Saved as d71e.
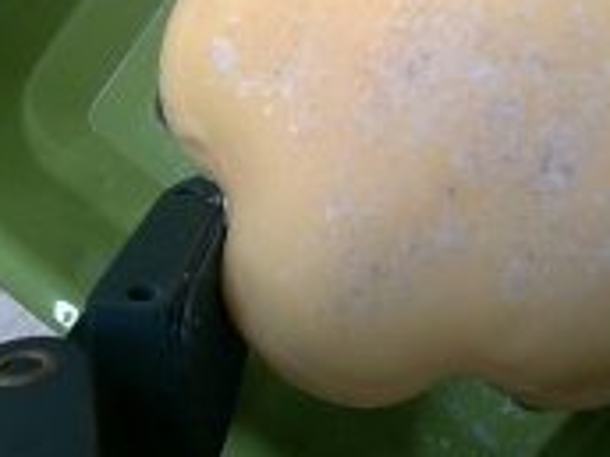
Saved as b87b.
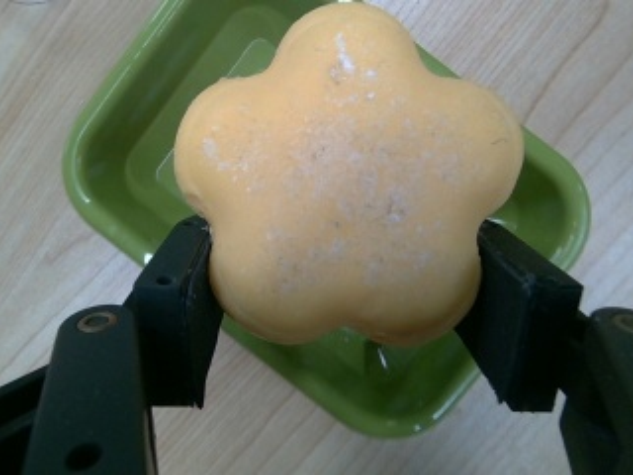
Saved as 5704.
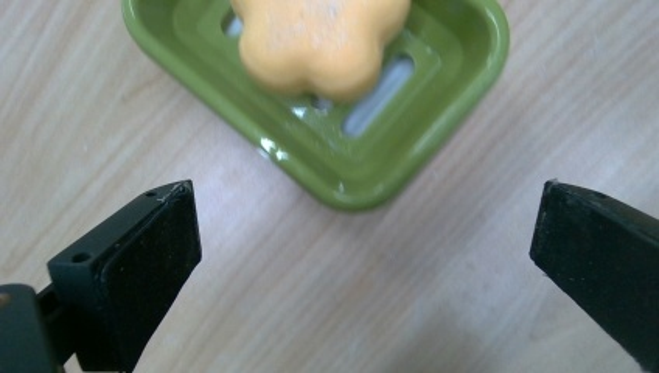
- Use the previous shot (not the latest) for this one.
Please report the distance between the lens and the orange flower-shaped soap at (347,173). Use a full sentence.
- The camera is separated from the orange flower-shaped soap at (347,173) by 69 millimetres.
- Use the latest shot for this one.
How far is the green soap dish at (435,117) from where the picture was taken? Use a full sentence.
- The depth of the green soap dish at (435,117) is 121 millimetres.
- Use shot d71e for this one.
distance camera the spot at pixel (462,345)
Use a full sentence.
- The distance from the camera to the spot at pixel (462,345) is 71 millimetres.
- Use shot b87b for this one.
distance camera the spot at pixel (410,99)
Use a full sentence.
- The distance between the lens and the spot at pixel (410,99) is 69 millimetres.
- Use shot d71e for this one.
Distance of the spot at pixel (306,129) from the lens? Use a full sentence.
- The distance between the camera and the spot at pixel (306,129) comes out to 70 millimetres.
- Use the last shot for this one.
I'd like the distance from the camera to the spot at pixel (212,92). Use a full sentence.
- The distance between the camera and the spot at pixel (212,92) comes out to 127 millimetres.
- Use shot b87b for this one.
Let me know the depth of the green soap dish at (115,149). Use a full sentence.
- The image puts the green soap dish at (115,149) at a depth of 124 millimetres.
